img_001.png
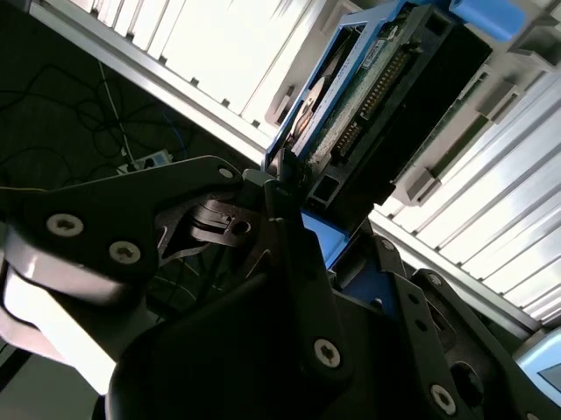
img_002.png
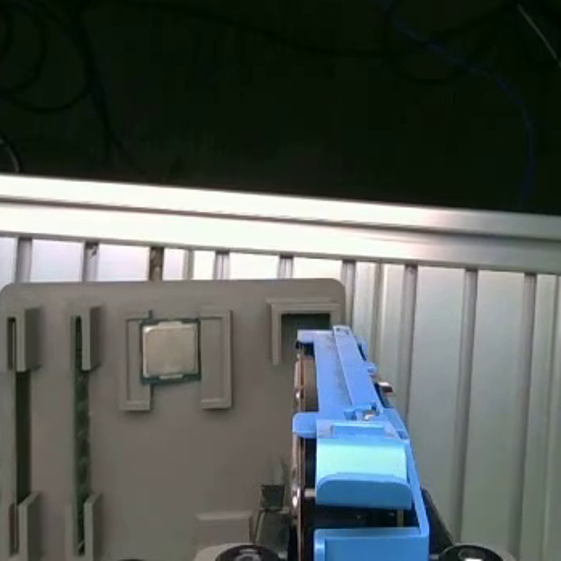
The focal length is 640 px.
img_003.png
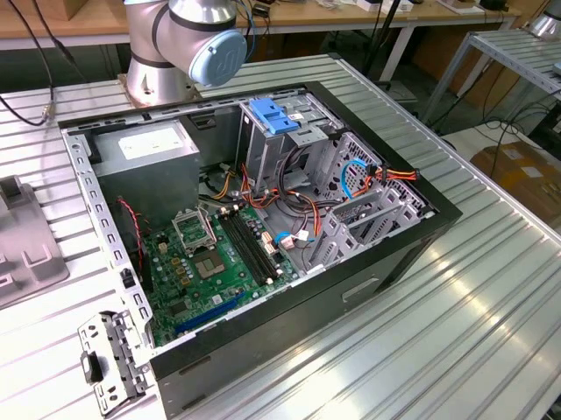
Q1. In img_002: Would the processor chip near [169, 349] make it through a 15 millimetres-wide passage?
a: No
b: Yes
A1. a

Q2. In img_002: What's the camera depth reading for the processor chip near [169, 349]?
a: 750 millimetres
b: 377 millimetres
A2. b

